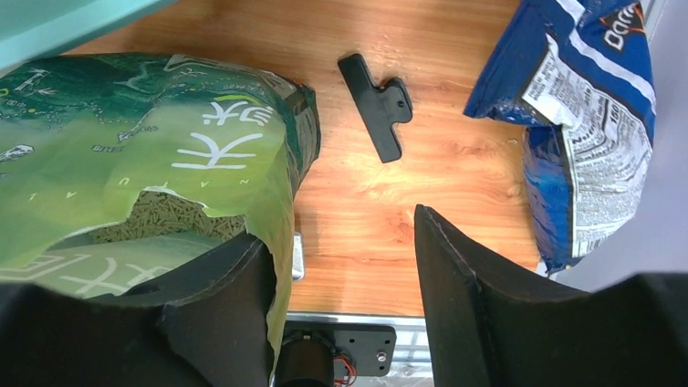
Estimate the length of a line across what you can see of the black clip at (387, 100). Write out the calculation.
Real size ≈ 4.5 cm
Edges: (360, 113), (407, 92)
Apparent size = sqrt((407 - 360)^2 + (113 - 92)^2) = 51 px
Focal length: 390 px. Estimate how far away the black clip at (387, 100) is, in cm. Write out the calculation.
Depth = focal length * real size / apparent size = 390 * 4.5 / 51 = 34.4 cm
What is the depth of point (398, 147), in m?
0.354
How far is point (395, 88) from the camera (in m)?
0.323
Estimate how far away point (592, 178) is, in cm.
25.0
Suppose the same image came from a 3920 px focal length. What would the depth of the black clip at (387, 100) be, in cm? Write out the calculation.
Depth = focal length * real size / apparent size = 3920 * 4.5 / 51 = 345.9 cm
